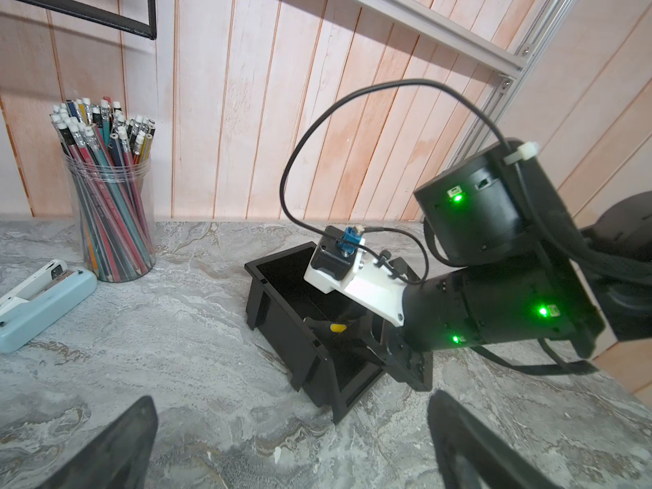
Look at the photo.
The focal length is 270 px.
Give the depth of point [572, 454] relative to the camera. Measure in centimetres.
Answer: 37.5
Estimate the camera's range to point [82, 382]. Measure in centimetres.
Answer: 23.1
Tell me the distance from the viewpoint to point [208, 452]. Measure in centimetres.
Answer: 23.0
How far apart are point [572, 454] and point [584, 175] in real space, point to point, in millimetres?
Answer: 474
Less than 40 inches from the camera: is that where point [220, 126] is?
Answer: yes
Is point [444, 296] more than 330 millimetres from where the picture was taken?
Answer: no
